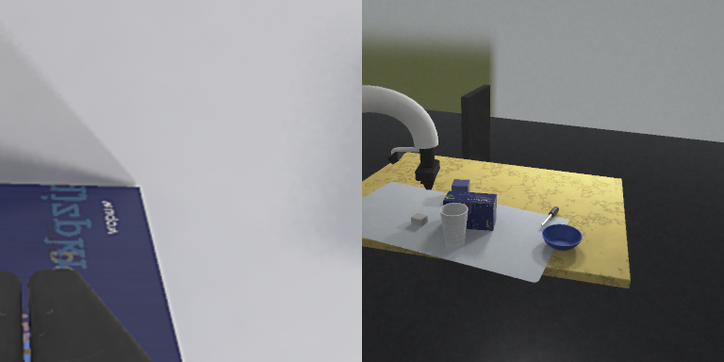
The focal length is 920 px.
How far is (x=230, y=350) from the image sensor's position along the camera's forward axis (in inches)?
11.10

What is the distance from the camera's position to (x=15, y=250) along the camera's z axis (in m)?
0.21

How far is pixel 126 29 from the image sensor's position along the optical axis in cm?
22.0

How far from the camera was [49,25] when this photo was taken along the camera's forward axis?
0.706 ft

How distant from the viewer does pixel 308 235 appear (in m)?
0.26

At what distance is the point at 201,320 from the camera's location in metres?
0.27

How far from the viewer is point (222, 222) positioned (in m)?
0.26

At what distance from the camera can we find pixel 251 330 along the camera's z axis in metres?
0.28
